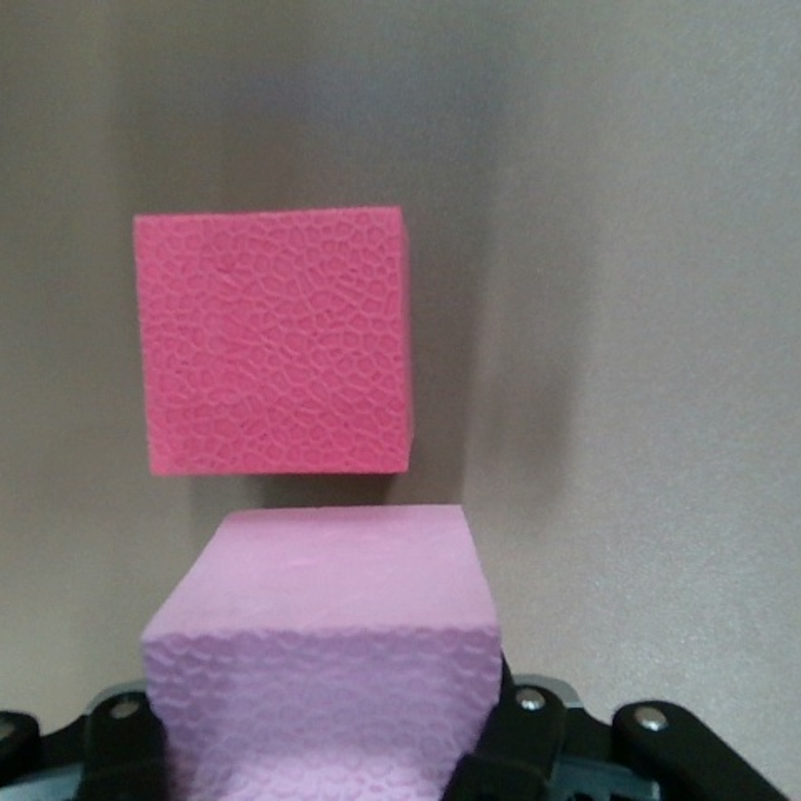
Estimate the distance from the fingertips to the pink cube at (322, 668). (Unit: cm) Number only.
6.1
